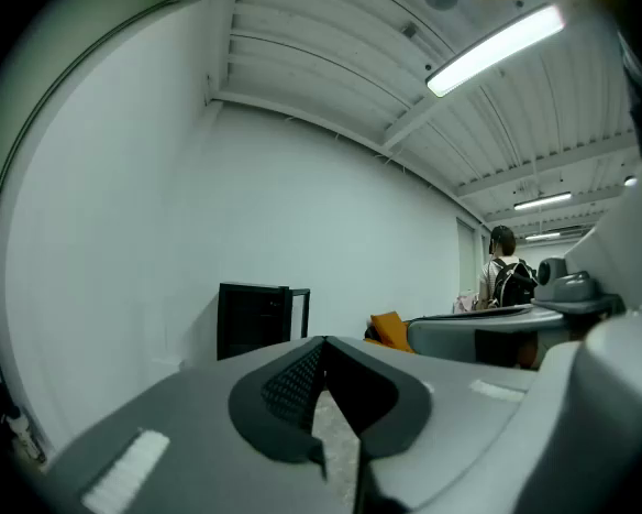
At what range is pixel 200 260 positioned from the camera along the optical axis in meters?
1.089

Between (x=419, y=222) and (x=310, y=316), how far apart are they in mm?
1884

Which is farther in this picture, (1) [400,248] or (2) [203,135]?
(1) [400,248]

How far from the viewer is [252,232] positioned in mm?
1259

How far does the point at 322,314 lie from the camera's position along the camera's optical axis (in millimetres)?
1412

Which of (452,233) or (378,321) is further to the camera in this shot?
(452,233)

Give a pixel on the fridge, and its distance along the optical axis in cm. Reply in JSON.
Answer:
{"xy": [254, 318], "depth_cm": 110.8}

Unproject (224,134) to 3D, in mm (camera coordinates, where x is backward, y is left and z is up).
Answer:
(-1208, 887, 1111)

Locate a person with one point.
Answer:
(504, 242)

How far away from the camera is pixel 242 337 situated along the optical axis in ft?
3.496

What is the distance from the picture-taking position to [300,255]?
1392 millimetres

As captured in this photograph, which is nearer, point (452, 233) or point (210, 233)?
point (210, 233)

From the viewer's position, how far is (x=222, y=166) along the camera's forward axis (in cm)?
119.5

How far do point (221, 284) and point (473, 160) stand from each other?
3.301 metres

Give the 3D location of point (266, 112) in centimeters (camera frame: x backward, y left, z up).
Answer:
(-138.0, 58.2, 149.9)

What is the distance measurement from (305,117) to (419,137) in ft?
4.579

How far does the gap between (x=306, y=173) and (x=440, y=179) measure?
221.2 centimetres

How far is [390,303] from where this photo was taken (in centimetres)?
171.6

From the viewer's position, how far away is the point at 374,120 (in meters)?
1.545
